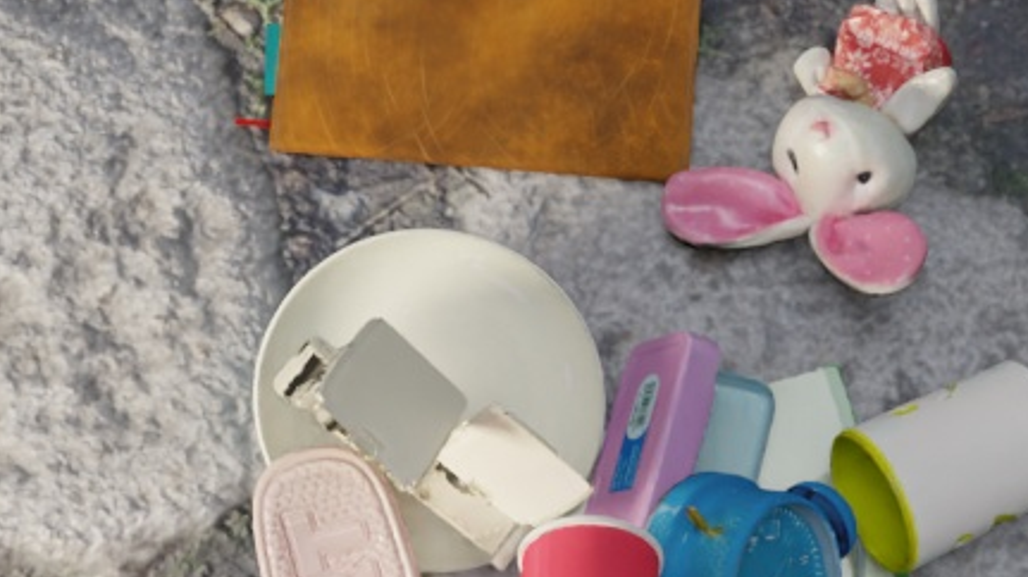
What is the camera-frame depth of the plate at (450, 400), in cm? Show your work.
Opposite edges: (252, 400), (605, 400)
Physical size parallel to the image plane ≈ 18.7 cm
Apparent size = 605 − 252 = 353 px
Focal length ≈ 2190 px
Distance from the camera = focal length × physical size ÷ apparent size = 2190 × 18.7 ÷ 353 = 116.0 cm
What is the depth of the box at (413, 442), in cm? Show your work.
Opposite edges: (307, 340), (545, 525)
Physical size parallel to the image plane ≈ 14.5 cm
Apparent size = √((545 − 307)² + (525 − 340)²) = 301 px
Distance from the camera = focal length × physical size ÷ apparent size = 2190 × 14.5 ÷ 301 = 105.5 cm
